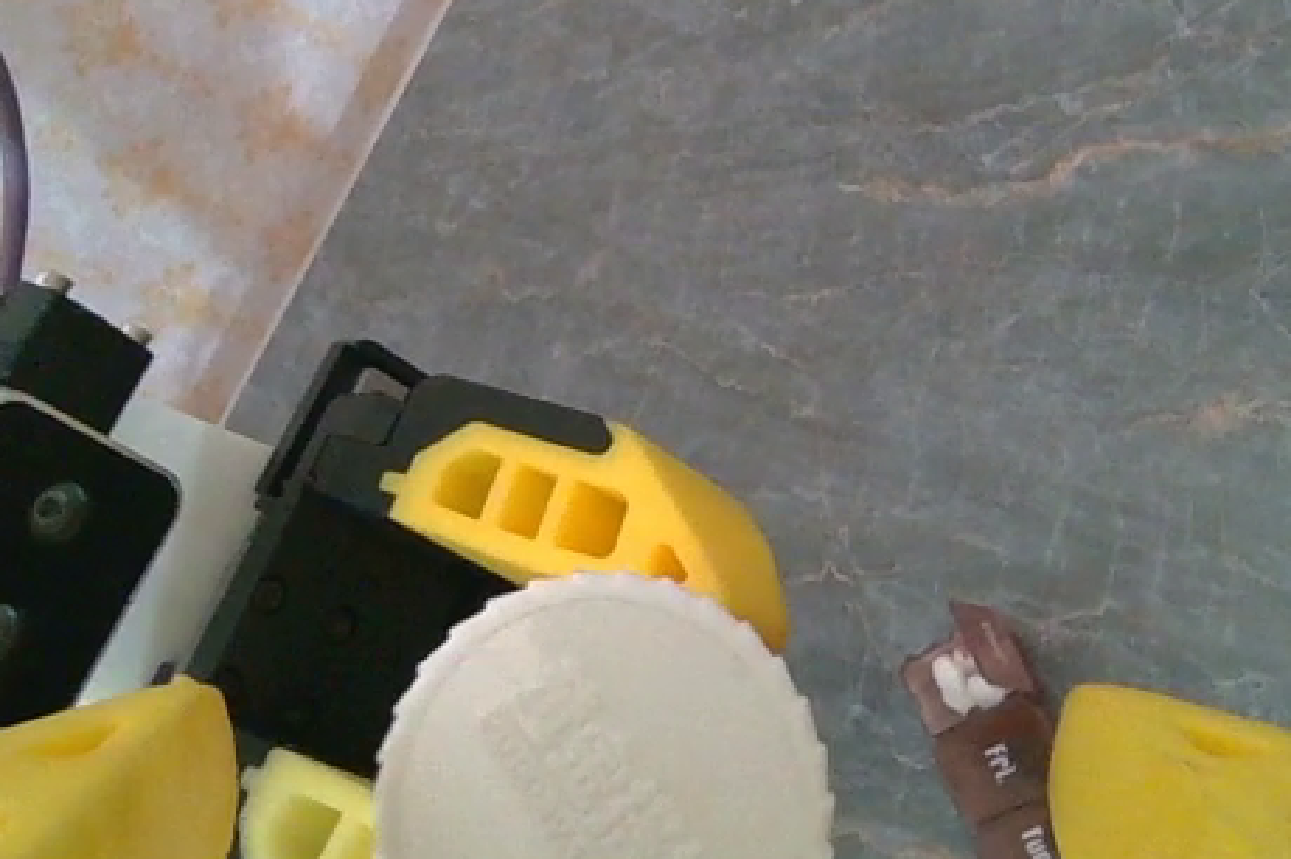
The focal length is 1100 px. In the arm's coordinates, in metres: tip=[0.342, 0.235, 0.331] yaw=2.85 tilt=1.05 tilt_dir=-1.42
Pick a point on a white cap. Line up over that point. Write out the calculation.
White cap: pixel (607, 804)
Where the gripper would land: (661, 739)
Error right in the picture ≈ -0.005 m
Error up in the picture ≈ -0.005 m
Picture right, in the arm's axes = (cos(yaw), sin(yaw)) = (cos(2.85), sin(2.85)) = (-0.958, 0.287)
Picture up, in the arm's axes = (-sin(yaw), cos(yaw)) = (-0.287, -0.958)
Move = error right × picture right + error up × picture up = -0.005 × (-0.958, 0.287) + (-0.005) × (-0.287, -0.958) = (0.006, 0.003) m
Goal = tip + move = (0.342, 0.235) + (0.006, 0.003) = (0.348, 0.238) m
Length of the move = √(0.006² + 0.003²) = 0.007 m
Lined up already (within 0.02 m)? 0.007 < 0.02, so yes
